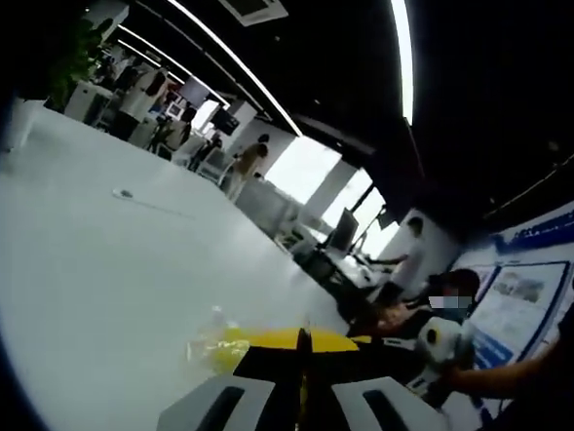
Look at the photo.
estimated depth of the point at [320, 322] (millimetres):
526
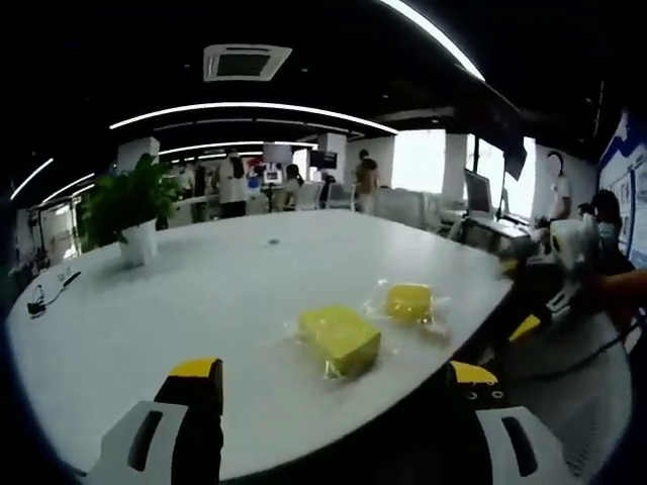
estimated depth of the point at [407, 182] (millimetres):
4962
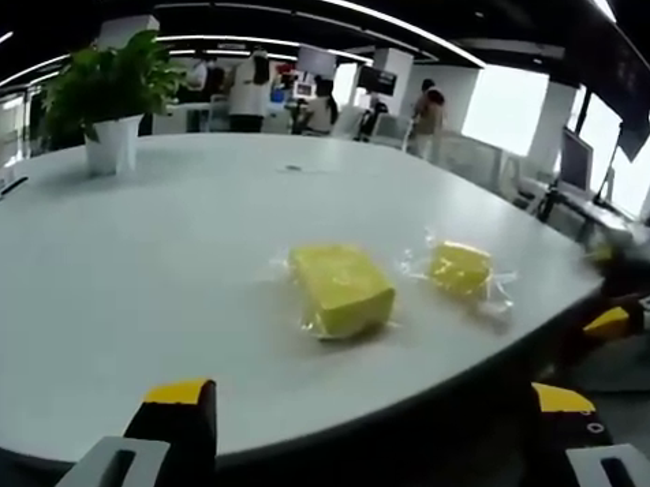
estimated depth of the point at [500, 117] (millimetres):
4142
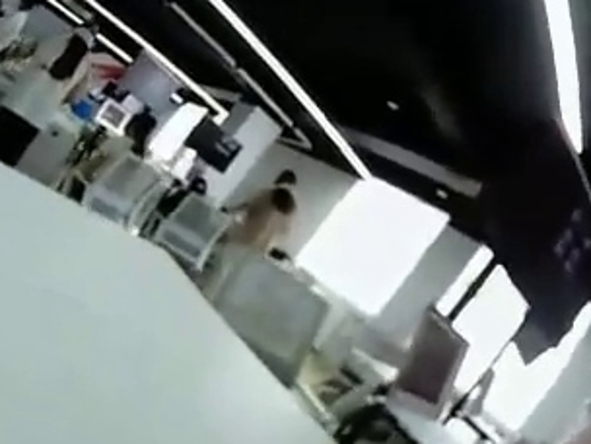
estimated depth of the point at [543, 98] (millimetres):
2358
